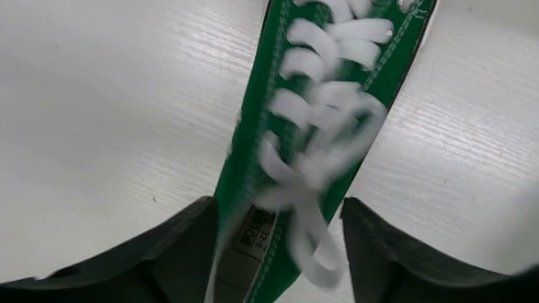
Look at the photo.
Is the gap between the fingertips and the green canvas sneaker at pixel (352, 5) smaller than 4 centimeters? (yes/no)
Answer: no
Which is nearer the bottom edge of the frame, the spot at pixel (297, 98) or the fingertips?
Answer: the fingertips
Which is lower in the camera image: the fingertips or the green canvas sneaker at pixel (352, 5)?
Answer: the fingertips
